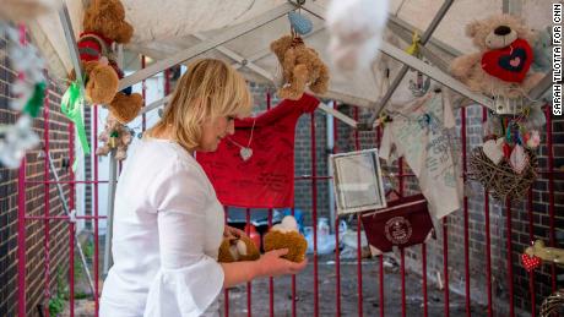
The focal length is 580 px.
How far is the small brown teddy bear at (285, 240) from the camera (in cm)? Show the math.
Edge pixels: (289, 215), (289, 260)
Real size: about 13.4 cm
Size in the image = 260 - 215 = 45 px
Distance from the camera = focal length * real size / size in the image = 580 * 13.4 / 45 = 172.7 cm
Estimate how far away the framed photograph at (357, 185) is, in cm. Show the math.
Edge pixels: (353, 151), (362, 211)
Real size: about 28.5 cm
Size in the image = sqrt((362 - 353)^2 + (211 - 151)^2) = 61 px
Distance from the camera = focal length * real size / size in the image = 580 * 28.5 / 61 = 271.0 cm
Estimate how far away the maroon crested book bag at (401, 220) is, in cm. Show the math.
Edge pixels: (365, 232), (430, 215)
Real size: about 33.0 cm
Size in the image = sqrt((430 - 365)^2 + (232 - 215)^2) = 67 px
Distance from the camera = focal length * real size / size in the image = 580 * 33.0 / 67 = 285.7 cm
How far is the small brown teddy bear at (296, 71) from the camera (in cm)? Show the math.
Edge pixels: (293, 34), (293, 99)
Real size: about 22.6 cm
Size in the image = 99 - 34 = 65 px
Distance from the camera = focal length * real size / size in the image = 580 * 22.6 / 65 = 201.7 cm
